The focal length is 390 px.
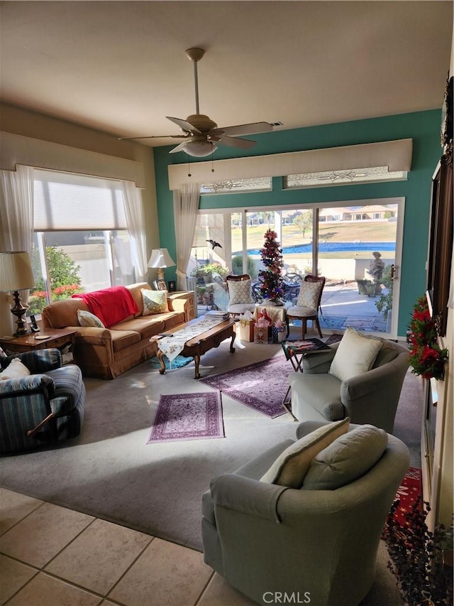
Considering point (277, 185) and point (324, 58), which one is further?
point (277, 185)

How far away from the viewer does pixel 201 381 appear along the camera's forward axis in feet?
15.0

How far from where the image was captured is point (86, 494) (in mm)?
2686

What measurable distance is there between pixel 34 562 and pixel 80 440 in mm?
1273

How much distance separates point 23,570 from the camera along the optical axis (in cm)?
210

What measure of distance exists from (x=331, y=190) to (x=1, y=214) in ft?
14.6

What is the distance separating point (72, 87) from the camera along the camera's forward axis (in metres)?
3.91

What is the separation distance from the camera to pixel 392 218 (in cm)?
573

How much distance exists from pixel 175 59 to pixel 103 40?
0.62 meters

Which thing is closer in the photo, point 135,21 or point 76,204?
point 135,21

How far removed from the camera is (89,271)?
231 inches

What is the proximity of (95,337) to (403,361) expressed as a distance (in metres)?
3.31

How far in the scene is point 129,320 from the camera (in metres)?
5.80

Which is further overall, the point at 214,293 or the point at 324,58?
the point at 214,293

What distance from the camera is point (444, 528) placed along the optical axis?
4.53 ft

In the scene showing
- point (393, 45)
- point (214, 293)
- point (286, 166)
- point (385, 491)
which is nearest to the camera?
point (385, 491)

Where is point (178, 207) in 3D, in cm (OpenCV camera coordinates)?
(-87, -170, 703)

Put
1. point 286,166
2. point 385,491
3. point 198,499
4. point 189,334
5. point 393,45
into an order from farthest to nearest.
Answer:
1. point 286,166
2. point 189,334
3. point 393,45
4. point 198,499
5. point 385,491

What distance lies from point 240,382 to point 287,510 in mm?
2932

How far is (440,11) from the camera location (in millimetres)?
2678

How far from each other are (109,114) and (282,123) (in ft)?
7.85

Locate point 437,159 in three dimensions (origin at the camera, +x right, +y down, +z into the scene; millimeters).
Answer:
(2824, -1924, 5281)

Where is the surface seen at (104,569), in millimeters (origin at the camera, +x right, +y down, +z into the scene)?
(-651, 1416, 2094)
